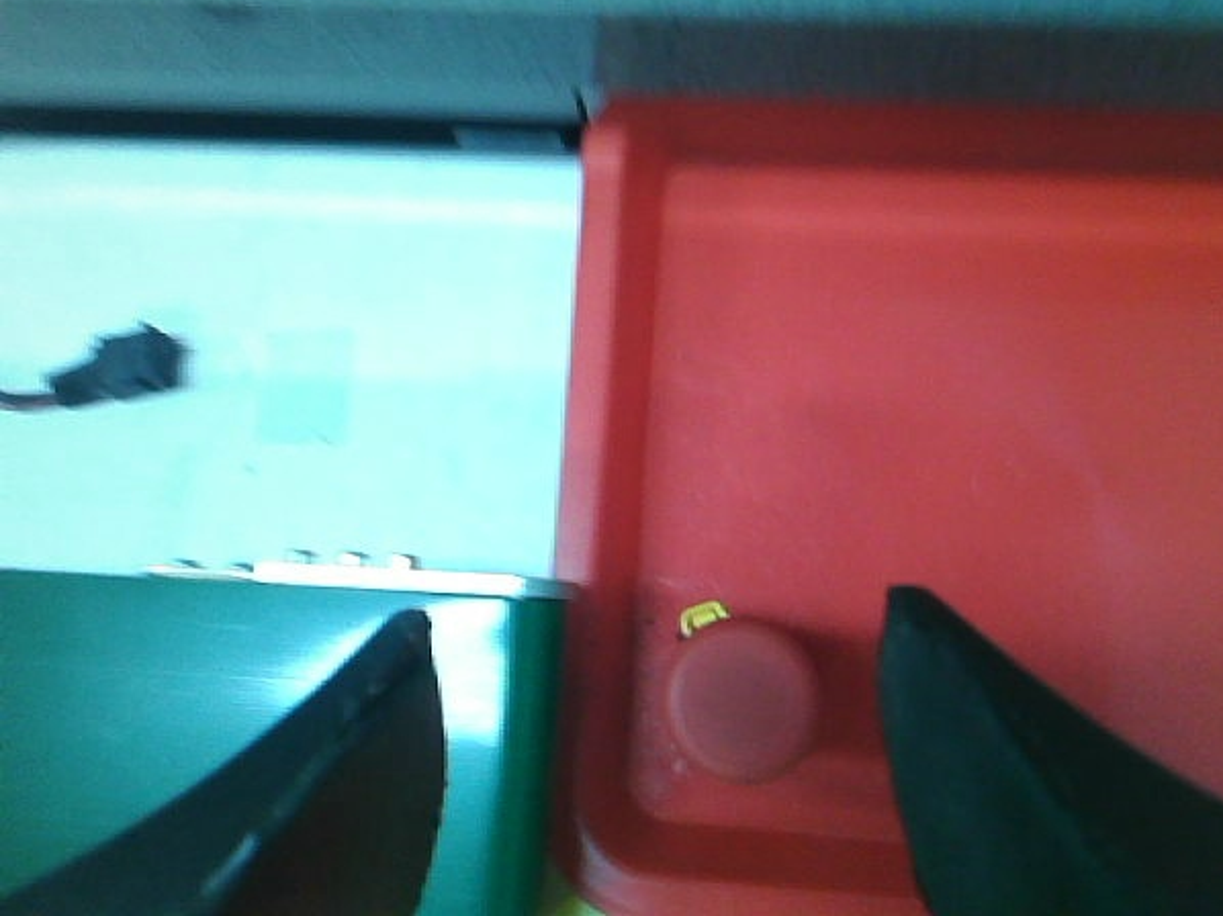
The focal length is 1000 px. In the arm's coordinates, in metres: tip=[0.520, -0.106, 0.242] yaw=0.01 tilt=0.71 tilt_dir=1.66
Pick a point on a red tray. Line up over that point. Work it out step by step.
Red tray: at (974, 354)
Going straight down, the gripper lands at: (712, 723)
Offset right in the image: about 0.088 m
Offset up in the image: about 0.116 m
Image right, in the arm's axes = (cos(yaw), sin(yaw)) = (cos(0.01), sin(0.01)) = (1.000, 0.010)
Image up, in the arm's axes = (-sin(yaw), cos(yaw)) = (-0.010, 1.000)
Move = offset right * image right + offset up * image up = 0.088 * (1.000, 0.010) + 0.116 * (-0.010, 1.000) = (0.087, 0.117) m
Target = tip + move = (0.520, -0.106) + (0.087, 0.117) = (0.607, 0.011) m
Distance to move = sqrt(0.087^2 + 0.117^2) = 0.146 m
Lined up before the move (within 0.02 m)? 0.146 >= 0.02, so no
